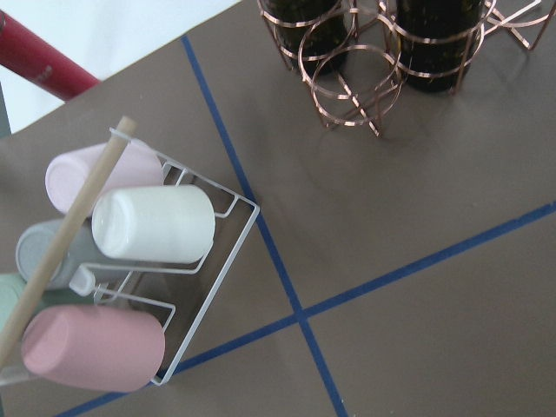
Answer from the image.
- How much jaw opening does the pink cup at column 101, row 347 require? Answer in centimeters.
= 6.8
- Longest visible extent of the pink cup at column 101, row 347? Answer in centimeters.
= 11.9
